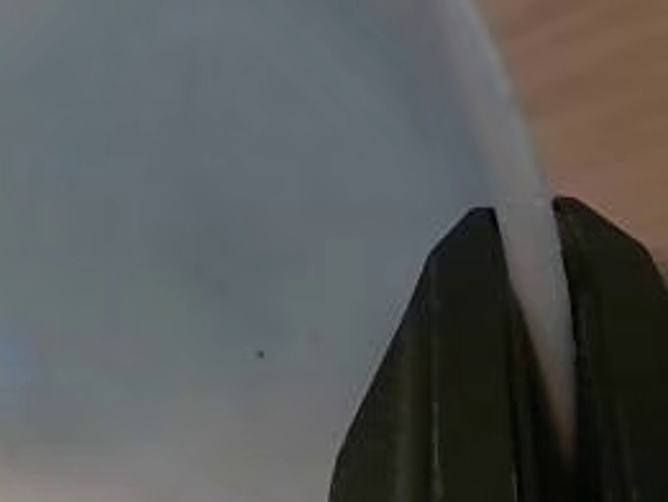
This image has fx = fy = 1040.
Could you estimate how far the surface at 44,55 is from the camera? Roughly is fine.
15 cm

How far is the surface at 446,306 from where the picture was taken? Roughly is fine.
8 cm

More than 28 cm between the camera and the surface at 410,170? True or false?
false

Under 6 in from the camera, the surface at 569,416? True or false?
true

